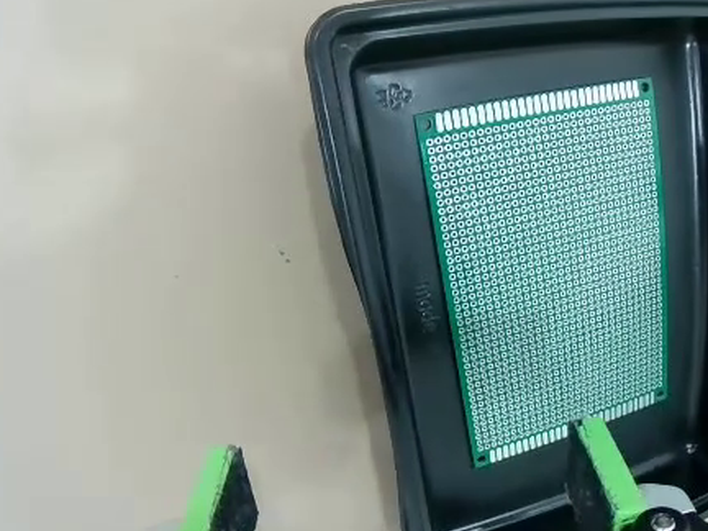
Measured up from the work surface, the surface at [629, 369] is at 0 mm.
